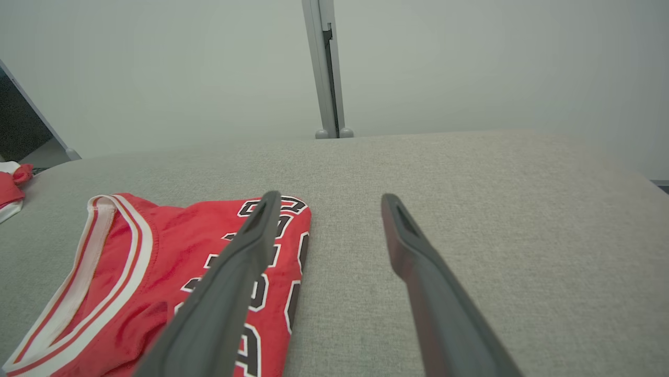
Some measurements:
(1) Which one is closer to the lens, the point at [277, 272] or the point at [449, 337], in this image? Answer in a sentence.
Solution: I'd say the point at [449, 337].
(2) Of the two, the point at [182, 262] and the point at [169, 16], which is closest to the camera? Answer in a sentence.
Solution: The nearer one is the point at [182, 262].
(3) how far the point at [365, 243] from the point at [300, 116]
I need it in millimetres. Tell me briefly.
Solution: Close to 540 mm.
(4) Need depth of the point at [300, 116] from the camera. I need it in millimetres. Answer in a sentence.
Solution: The point at [300, 116] sits about 704 mm away.
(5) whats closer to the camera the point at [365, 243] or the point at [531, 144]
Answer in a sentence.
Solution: It's the point at [365, 243].
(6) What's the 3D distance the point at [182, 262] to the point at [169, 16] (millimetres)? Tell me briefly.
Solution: About 652 mm.
